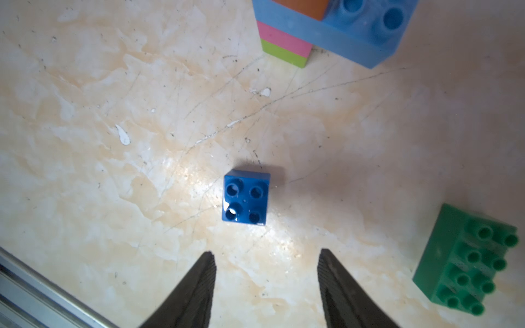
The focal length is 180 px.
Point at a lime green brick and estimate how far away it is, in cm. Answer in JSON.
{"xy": [272, 49], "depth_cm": 12.1}
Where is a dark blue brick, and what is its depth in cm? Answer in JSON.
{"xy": [247, 186], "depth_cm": 12.7}
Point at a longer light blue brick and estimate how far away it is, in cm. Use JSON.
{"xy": [361, 28], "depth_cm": 7.2}
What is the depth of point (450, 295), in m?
0.13
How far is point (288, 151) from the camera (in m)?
0.14
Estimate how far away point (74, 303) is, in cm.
17.4
